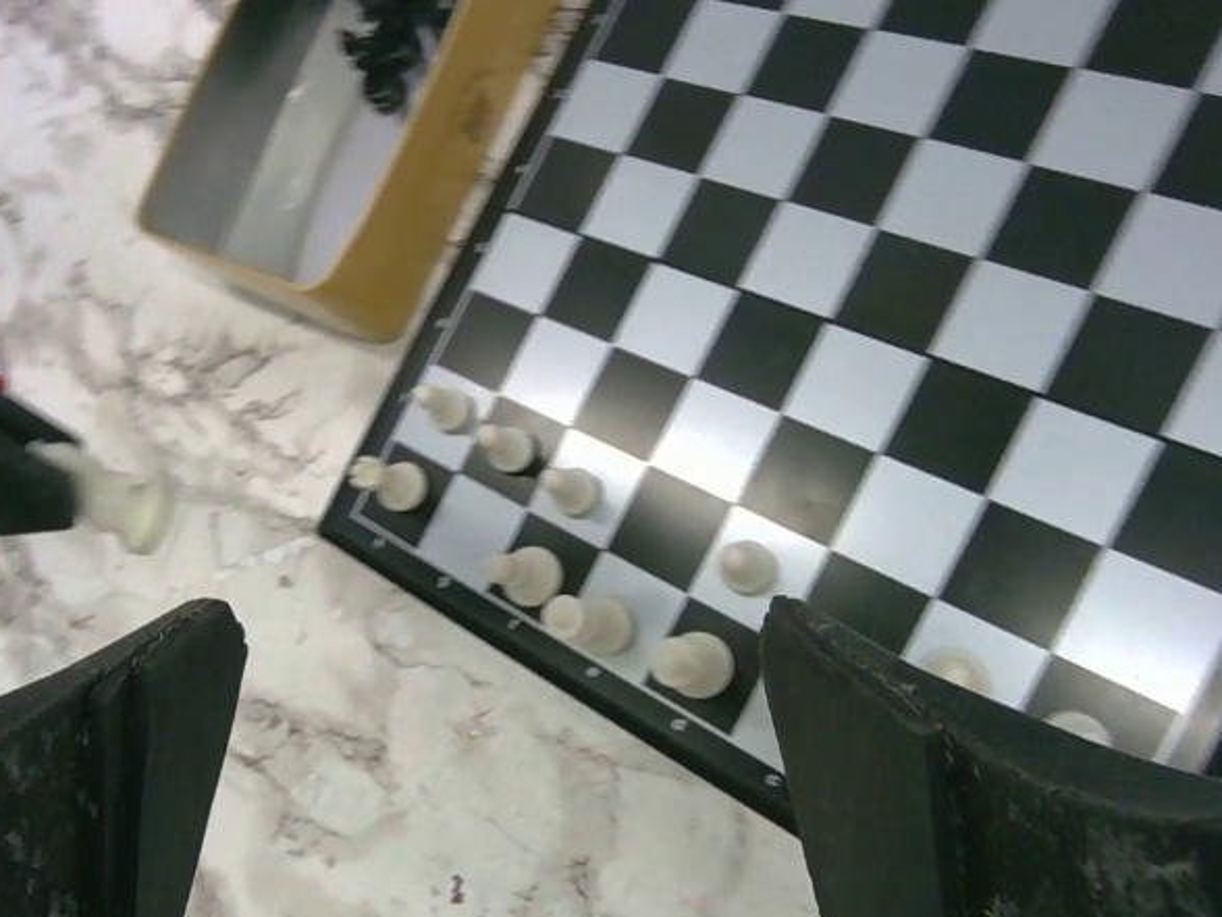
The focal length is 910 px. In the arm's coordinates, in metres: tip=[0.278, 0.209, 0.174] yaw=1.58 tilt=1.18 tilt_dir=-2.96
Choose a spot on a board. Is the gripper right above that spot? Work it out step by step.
Board: pixel (923, 279)
Where the gripper would land: (691, 677)
Error right in the image: about 0.076 m
Error up in the image: about 0.115 m
Image right, in the arm's axes = (cos(yaw), sin(yaw)) = (cos(1.58), sin(1.58)) = (-0.009, 1.000)
Image up, in the arm's axes = (-sin(yaw), cos(yaw)) = (-1.000, -0.009)
Move = error right * image right + error up * image up = 0.076 * (-0.009, 1.000) + 0.115 * (-1.000, -0.009) = (-0.116, 0.075) m
Target = tip + move = (0.278, 0.209) + (-0.116, 0.075) = (0.162, 0.284) m
Length of the move = sqrt((-0.116)^2 + 0.075^2) = 0.138 m
Lined up (within 0.02 m)? 0.138 >= 0.02, so no
